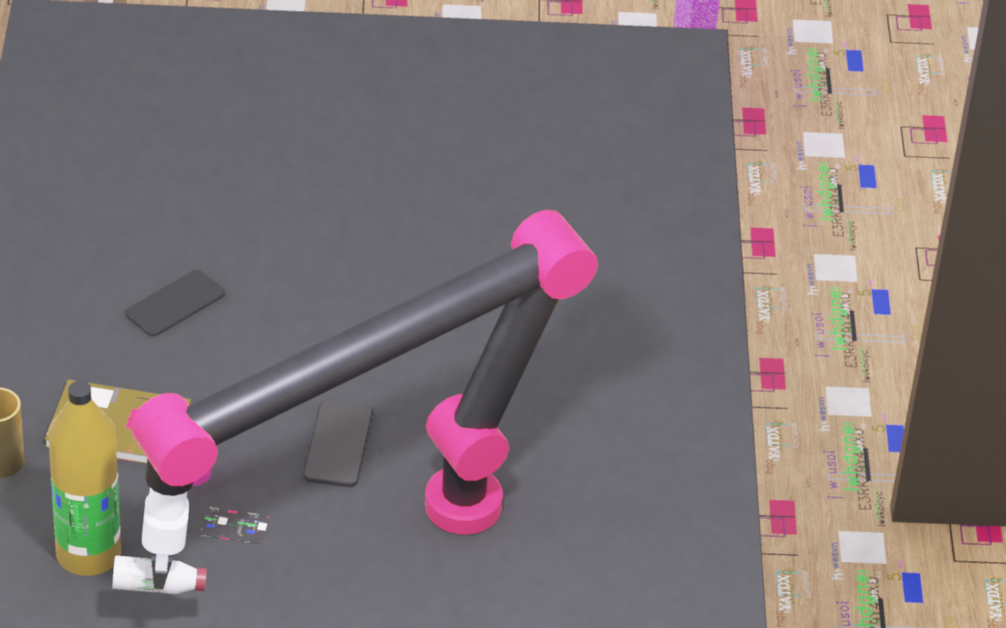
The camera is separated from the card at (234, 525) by 15.0 feet.
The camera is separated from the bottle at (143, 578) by 14.3 feet.
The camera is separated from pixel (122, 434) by 15.3 feet.
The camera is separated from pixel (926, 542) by 18.9 feet.
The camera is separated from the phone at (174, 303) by 16.0 feet.
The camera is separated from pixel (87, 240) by 16.4 feet.
